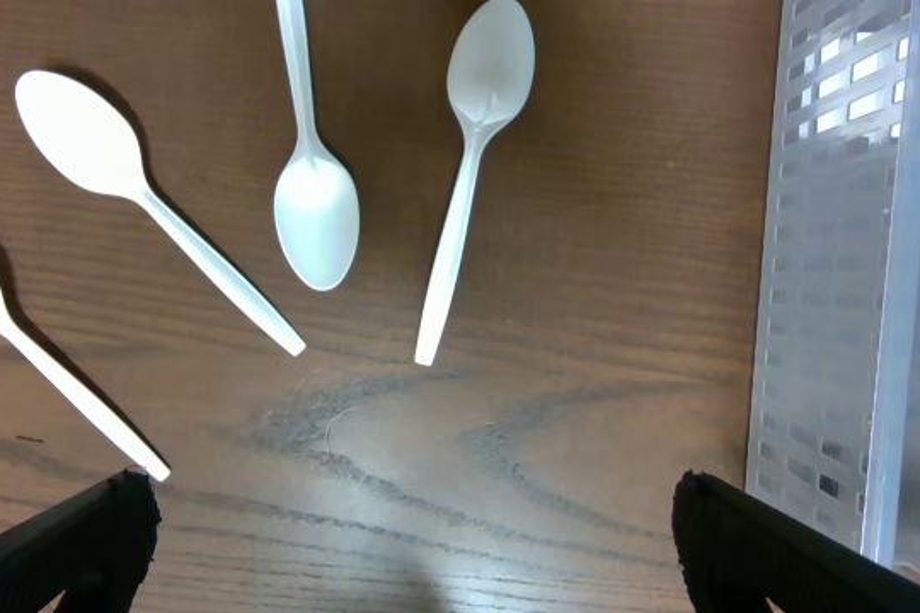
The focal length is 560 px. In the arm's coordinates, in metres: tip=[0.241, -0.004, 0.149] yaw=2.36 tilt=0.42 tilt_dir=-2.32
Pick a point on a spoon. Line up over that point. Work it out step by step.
Spoon: pixel (80, 130)
Spot straight below the gripper: (410, 368)
Error right in the image ≈ -0.148 m
Error up in the image ≈ 0.105 m
Image right, in the arm's axes = (cos(yaw), sin(yaw)) = (cos(2.36), sin(2.36)) = (-0.710, 0.704)
Image up, in the arm's axes = (-sin(yaw), cos(yaw)) = (-0.704, -0.710)
Move = error right · image right + error up · image up = -0.148 · (-0.710, 0.704) + 0.105 · (-0.704, -0.710) = (0.031, -0.179) m
New position = tip + move = (0.241, -0.004) + (0.031, -0.179) = (0.272, -0.183) m
Length of the move = √(0.031² + (-0.179)²) = 0.182 m
Already lined up (within 0.02 m)? 0.182 ≥ 0.02, so no
